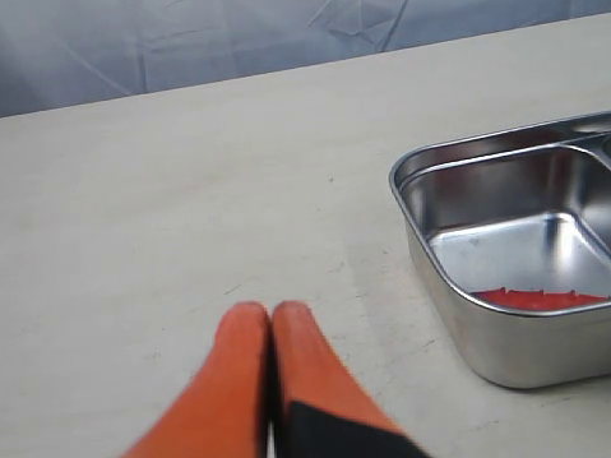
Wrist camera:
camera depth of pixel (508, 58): 63.0 cm
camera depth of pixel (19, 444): 32.2 cm
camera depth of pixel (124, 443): 31.6 cm
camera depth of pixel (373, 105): 58.1 cm
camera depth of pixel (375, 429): 7.8 cm
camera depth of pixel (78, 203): 49.9 cm
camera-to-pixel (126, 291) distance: 40.6 cm
